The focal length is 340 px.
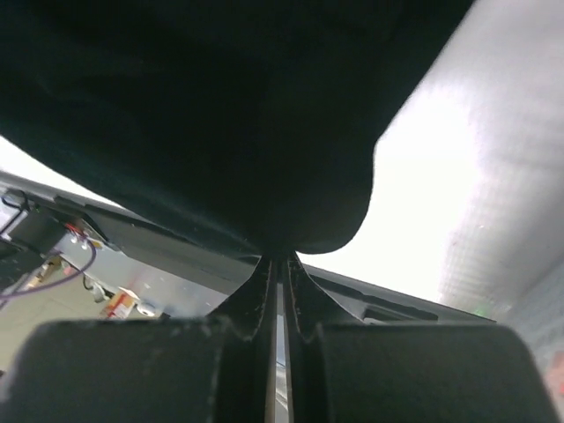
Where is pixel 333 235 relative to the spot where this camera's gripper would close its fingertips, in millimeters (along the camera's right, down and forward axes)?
(35, -4, 82)

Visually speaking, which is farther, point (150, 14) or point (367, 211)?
point (367, 211)

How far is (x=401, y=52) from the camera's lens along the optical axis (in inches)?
5.21

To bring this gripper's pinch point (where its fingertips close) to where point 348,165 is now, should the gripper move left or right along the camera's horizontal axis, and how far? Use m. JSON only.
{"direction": "right", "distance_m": 0.037}

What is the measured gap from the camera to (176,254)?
18.20 inches

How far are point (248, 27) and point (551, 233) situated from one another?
176 mm

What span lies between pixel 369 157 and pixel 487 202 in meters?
0.064

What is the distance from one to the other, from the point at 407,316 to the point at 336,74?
0.246 m

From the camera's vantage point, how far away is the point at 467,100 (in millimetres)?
137

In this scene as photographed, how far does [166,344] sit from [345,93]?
14.3cm

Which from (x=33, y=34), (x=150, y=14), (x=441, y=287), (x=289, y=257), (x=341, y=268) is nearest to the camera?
(x=289, y=257)

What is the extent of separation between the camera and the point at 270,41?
144mm

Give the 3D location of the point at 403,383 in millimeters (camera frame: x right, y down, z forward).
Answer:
(10, 15, 30)

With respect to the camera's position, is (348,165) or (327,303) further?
(348,165)

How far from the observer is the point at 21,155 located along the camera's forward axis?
0.415 metres

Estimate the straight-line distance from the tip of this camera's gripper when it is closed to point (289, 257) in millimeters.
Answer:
21

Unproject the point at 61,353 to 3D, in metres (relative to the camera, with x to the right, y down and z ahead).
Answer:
(-0.020, 0.013, 0.031)

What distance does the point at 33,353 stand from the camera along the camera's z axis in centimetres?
3.2

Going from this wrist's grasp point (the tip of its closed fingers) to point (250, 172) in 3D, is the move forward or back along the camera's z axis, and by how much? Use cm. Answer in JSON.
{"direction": "forward", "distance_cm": 5.7}

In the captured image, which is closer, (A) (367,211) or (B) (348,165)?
(B) (348,165)

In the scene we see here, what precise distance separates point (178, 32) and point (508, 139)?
5.96 inches

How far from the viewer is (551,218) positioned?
16.5cm

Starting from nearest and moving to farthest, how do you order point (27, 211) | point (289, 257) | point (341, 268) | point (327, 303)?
point (327, 303)
point (289, 257)
point (341, 268)
point (27, 211)

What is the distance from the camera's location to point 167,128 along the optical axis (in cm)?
20.4

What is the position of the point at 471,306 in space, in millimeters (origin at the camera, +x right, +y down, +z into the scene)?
(143, 69, 260)

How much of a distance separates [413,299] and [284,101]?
0.208 m

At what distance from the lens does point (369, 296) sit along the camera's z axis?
1.051 feet
